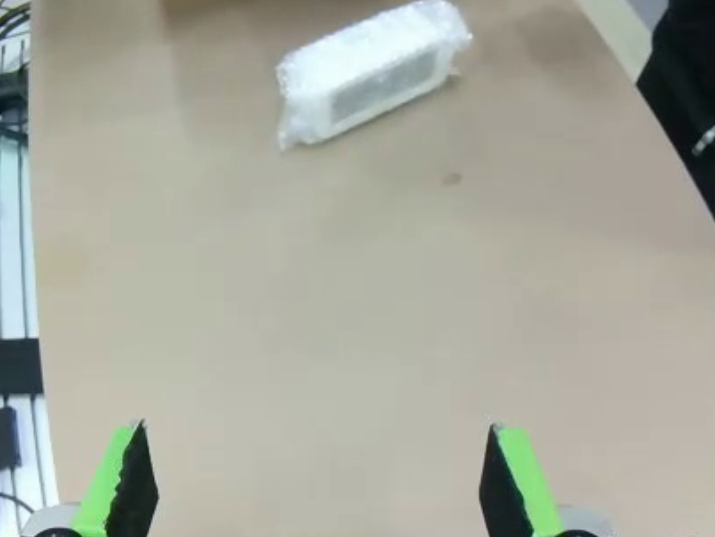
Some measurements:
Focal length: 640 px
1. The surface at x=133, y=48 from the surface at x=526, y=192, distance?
Roughly 40cm.
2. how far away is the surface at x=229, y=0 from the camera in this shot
The camera is 62cm from the surface at x=229, y=0.
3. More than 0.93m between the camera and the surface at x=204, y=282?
no
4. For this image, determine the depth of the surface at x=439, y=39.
Somewhere near 51cm.
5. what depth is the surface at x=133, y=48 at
Estimated at 59cm.
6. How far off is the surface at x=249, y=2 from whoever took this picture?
Looks like 62cm.
